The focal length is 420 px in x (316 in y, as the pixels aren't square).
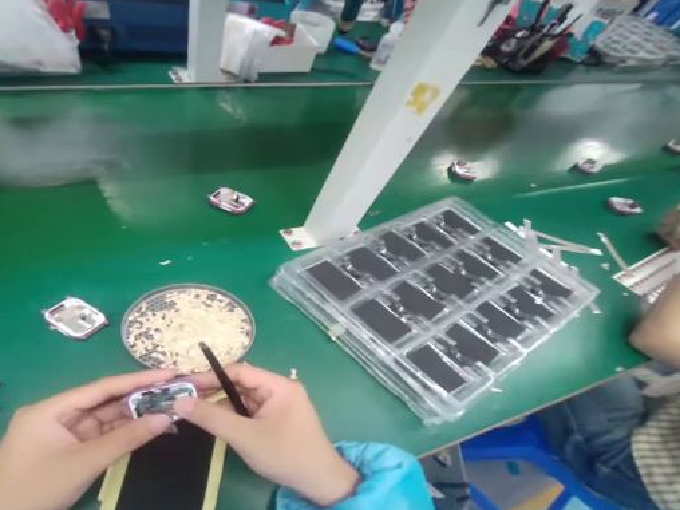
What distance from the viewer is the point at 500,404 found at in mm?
414

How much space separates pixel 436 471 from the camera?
0.822m

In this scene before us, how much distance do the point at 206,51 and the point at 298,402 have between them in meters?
0.665

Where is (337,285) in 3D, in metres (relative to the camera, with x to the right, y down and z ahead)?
(-0.005, 0.042, 0.429)

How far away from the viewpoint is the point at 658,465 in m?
0.623

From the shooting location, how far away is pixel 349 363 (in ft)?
1.276

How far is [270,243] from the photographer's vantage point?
18.49 inches

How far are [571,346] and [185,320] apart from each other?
1.400 feet

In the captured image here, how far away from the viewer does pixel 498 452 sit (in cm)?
80.9

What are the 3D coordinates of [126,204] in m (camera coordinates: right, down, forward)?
(-0.247, -0.078, 0.459)

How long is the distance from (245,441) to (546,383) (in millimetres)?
349

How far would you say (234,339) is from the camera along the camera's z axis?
358 millimetres

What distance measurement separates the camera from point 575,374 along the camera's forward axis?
1.597ft

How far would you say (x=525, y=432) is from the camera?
31.23 inches

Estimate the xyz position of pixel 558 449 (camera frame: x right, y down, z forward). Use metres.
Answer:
(0.361, 0.433, 0.719)
